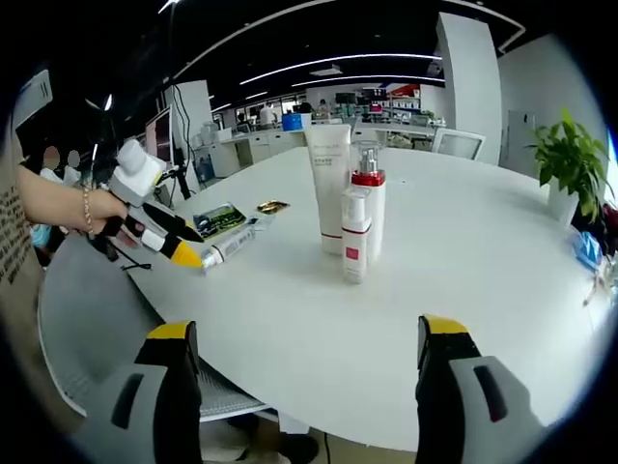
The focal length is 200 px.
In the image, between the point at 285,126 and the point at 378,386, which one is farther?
the point at 285,126

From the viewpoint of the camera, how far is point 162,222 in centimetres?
26.3

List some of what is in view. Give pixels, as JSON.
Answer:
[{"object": "potted plant", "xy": [570, 160]}, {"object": "grey chair", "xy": [87, 319]}]

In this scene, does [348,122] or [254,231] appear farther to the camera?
[348,122]

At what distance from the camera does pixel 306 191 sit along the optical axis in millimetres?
542

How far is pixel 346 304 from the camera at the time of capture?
228 mm

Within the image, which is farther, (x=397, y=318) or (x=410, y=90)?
(x=410, y=90)

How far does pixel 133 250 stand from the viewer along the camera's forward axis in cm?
40.1

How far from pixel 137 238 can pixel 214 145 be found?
3849mm

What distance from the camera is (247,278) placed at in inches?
11.21

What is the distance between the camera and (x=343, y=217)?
0.214 m

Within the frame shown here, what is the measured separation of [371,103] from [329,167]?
5.257 m

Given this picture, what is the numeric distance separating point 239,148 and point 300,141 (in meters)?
1.477

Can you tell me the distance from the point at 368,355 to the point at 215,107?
628.6 cm

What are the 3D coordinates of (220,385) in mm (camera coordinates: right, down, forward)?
(-88, 157, 150)

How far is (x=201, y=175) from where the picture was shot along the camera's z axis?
142.09 inches

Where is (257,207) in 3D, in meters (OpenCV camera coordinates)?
(-0.123, -0.061, 0.493)

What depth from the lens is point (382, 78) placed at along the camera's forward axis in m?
4.221
